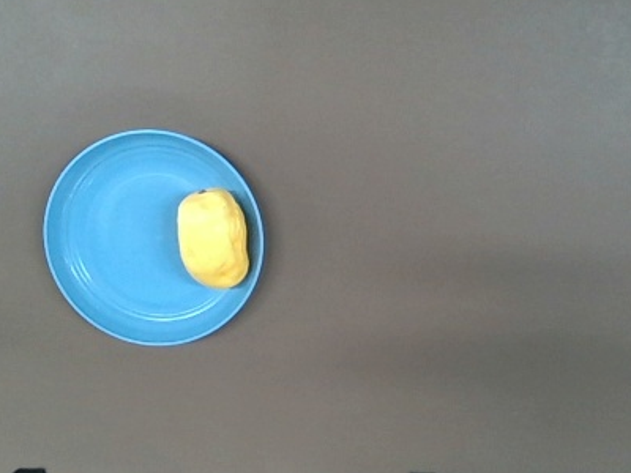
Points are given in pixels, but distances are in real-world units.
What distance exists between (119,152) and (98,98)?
52mm

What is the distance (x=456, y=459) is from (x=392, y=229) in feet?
0.794

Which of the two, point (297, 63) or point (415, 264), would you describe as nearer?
point (297, 63)

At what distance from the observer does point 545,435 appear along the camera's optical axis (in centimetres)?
60.3

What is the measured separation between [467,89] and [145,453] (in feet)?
1.523

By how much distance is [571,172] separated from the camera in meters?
0.561

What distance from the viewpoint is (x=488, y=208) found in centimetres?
56.5

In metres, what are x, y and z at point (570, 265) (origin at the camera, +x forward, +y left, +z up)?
(0.575, -0.233, -0.027)

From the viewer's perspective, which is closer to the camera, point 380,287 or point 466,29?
point 466,29

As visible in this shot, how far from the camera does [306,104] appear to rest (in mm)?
544

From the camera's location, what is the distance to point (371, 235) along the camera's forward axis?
56.6 centimetres

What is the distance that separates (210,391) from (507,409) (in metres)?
0.289

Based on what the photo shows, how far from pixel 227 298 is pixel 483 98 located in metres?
0.287

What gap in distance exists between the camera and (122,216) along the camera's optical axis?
55.1 cm

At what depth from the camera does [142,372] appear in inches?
22.96

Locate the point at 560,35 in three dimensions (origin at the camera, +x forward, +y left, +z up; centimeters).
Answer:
(54.1, -20.8, 17.1)

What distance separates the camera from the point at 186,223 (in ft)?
1.690

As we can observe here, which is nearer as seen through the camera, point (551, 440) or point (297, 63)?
point (297, 63)

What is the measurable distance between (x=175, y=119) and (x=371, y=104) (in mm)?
173

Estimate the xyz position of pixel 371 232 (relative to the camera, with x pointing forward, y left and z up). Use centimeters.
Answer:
(56.6, -5.1, 0.3)

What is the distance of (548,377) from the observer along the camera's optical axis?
0.593 metres
